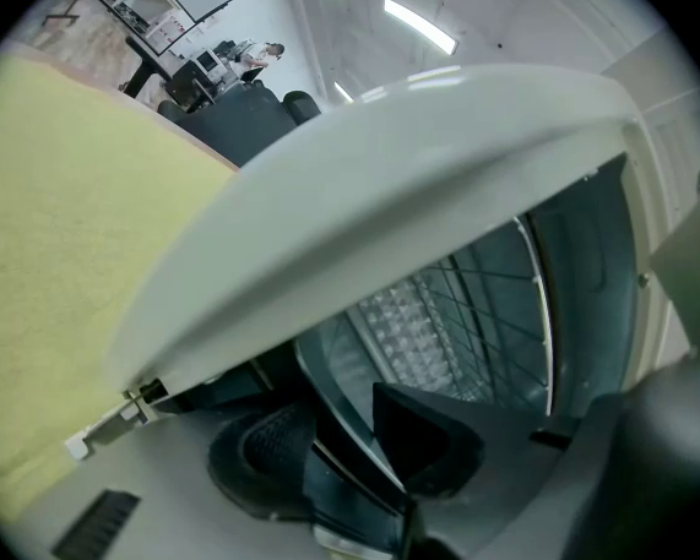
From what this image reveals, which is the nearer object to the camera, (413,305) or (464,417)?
(464,417)

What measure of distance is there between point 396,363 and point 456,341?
0.11 m

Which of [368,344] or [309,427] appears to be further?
[368,344]

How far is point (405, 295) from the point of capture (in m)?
0.28

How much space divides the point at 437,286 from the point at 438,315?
0.158ft

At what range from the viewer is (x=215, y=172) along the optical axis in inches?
9.49

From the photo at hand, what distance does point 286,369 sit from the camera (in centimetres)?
7.6

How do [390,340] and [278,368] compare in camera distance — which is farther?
[390,340]

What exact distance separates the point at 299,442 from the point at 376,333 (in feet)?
0.76

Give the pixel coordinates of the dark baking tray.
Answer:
[347, 504]

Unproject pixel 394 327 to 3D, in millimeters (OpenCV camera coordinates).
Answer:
(71, 76, 286)

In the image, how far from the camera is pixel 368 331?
288 mm

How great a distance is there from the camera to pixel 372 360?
0.957ft

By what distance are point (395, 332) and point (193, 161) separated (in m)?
0.40

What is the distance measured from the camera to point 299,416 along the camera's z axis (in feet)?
0.23

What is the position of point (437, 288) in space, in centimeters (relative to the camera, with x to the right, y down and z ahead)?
(13.5, 1.2, 27.5)

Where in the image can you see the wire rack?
[487,308]

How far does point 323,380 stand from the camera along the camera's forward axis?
0.274 ft

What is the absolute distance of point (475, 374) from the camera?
0.28 meters
